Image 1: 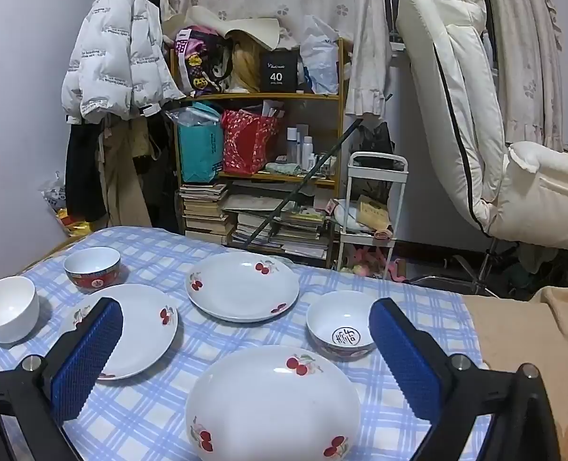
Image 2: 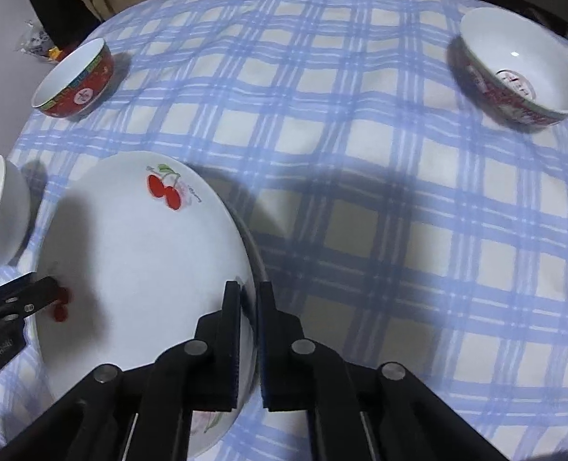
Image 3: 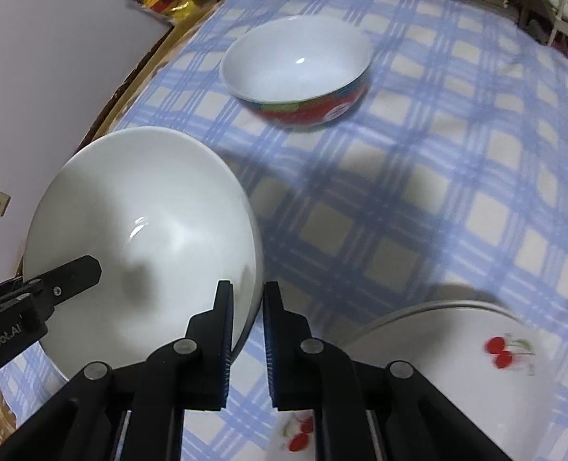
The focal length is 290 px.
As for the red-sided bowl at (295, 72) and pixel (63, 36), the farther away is pixel (63, 36).
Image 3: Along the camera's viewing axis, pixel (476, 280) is 6.1 inches out.
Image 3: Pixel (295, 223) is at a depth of 7.7 inches.
